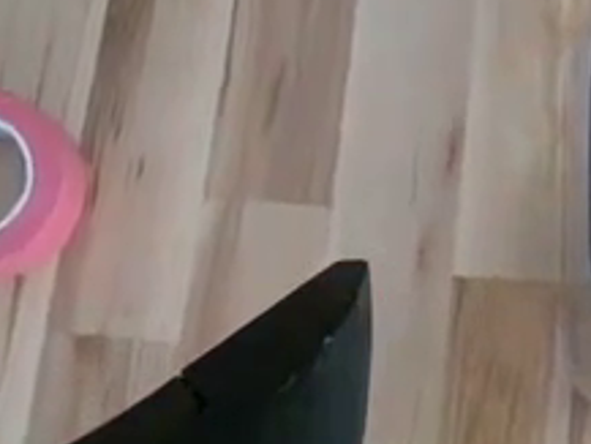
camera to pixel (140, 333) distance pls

12.4 in

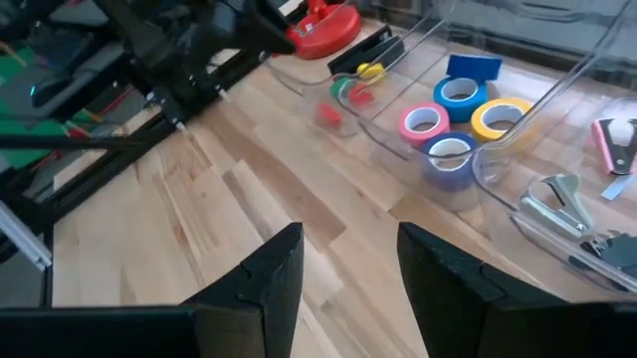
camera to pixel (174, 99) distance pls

26.5 in

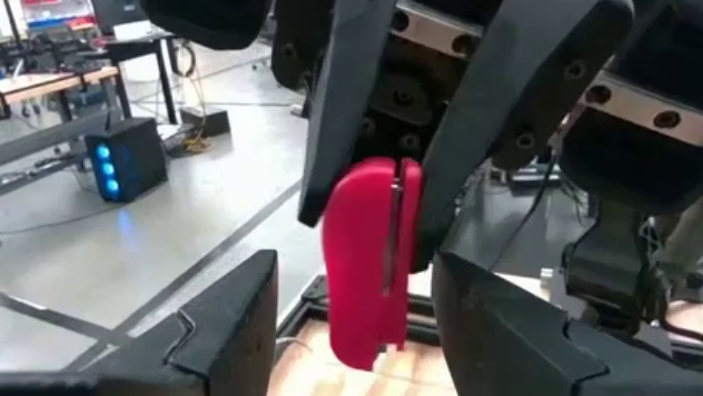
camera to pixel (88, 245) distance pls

114.4 in

